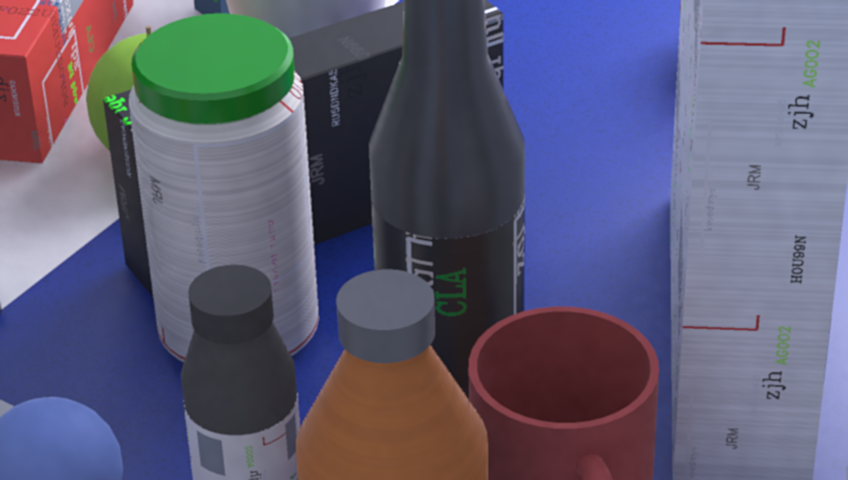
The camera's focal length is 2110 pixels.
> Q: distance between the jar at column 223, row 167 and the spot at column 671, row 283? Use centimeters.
22.5 centimetres.
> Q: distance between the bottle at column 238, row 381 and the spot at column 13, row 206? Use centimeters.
30.1 centimetres.
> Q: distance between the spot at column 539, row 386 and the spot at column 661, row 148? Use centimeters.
26.5 centimetres.
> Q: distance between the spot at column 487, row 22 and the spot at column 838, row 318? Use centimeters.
20.9 centimetres.
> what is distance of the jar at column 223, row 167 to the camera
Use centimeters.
84.6 centimetres.
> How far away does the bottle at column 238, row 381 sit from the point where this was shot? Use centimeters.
76.2 centimetres.
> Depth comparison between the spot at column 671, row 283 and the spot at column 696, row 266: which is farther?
The spot at column 671, row 283.
